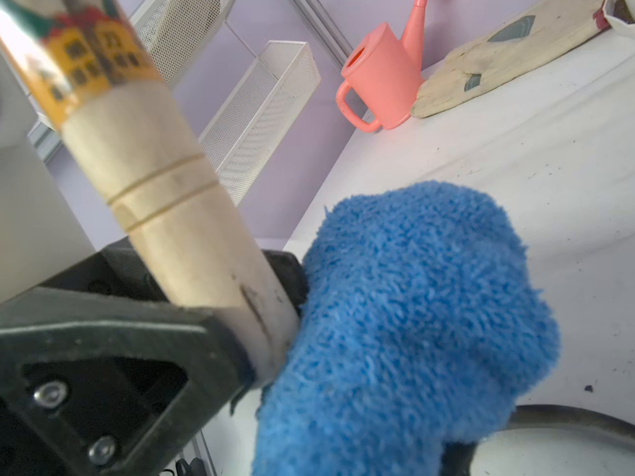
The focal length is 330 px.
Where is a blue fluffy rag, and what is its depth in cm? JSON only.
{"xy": [429, 336], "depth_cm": 5.8}
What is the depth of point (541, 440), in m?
0.195
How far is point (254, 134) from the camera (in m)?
0.503
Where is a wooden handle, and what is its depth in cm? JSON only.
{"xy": [82, 62], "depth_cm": 5.5}
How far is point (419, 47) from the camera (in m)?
0.532
